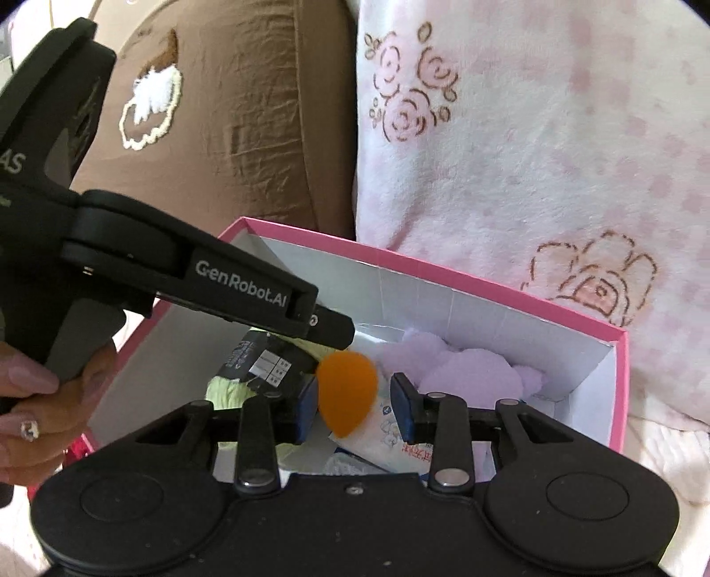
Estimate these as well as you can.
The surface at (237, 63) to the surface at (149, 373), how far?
23.5cm

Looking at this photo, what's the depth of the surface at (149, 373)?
20.0cm

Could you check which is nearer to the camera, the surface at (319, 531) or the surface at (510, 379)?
The surface at (319, 531)

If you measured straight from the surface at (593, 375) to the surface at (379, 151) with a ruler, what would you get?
20.3cm

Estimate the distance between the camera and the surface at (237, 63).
18.4cm

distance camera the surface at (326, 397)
19.6cm

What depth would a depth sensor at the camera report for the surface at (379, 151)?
19.8cm

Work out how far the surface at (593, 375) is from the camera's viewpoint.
17.0cm

